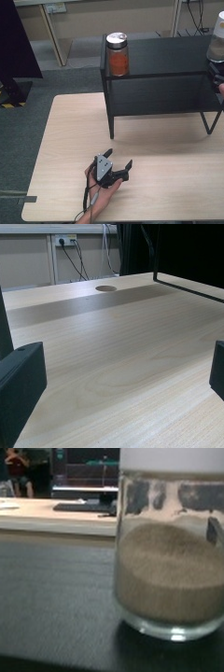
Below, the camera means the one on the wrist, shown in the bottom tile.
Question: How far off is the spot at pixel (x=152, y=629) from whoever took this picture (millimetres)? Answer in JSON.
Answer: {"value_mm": 188}

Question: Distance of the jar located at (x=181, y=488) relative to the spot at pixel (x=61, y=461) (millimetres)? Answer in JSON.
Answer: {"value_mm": 1741}

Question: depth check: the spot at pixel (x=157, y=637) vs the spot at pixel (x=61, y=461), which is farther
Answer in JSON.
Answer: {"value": "spot at pixel (x=61, y=461)"}

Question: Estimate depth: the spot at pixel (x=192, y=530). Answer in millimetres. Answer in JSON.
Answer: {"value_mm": 174}

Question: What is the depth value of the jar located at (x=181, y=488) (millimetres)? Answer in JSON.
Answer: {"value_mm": 168}

